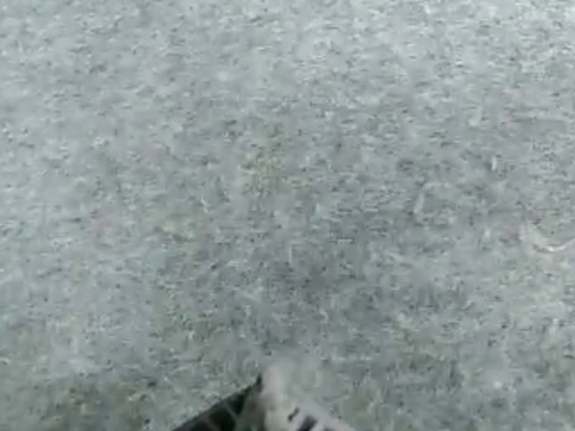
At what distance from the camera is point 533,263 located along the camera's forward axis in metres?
0.228

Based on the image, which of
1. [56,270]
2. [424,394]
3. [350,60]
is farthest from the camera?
[350,60]

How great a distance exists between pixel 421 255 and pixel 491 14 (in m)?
0.121

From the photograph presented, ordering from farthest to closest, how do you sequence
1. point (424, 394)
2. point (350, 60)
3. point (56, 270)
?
point (350, 60) > point (56, 270) > point (424, 394)

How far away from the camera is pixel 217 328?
0.738ft

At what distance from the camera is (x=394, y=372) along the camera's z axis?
21.0 cm

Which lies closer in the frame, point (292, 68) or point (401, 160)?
point (401, 160)

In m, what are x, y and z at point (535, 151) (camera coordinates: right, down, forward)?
(0.083, -0.021, 0.257)

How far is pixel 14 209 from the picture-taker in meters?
0.265

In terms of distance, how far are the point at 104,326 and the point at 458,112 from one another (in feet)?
0.463

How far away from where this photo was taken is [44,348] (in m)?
0.227

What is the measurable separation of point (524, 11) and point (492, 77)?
0.041 metres

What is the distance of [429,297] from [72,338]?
0.107 m

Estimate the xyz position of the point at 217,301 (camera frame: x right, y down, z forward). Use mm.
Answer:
(-21, 26, 231)

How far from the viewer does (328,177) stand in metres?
0.259

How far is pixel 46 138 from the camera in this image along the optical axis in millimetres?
286

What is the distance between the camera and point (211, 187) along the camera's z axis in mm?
262

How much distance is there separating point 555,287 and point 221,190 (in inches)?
4.41

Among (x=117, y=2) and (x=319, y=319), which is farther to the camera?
(x=117, y=2)

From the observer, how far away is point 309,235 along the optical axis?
0.244 m

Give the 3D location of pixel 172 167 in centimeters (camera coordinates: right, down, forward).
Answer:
(-4.0, -1.7, 27.0)

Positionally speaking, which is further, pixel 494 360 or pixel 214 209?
pixel 214 209

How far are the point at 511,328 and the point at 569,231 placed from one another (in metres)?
0.041
